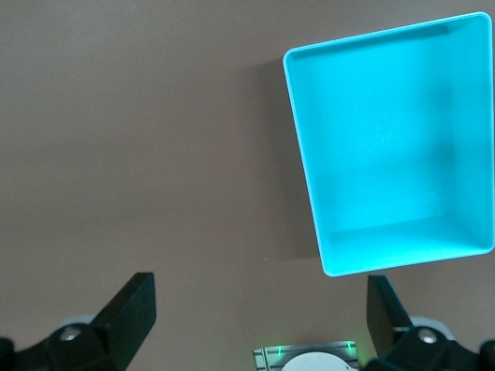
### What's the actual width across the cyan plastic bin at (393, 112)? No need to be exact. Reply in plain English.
Best guess: 11 in.

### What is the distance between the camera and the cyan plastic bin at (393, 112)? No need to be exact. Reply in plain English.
About 21 in from the camera.

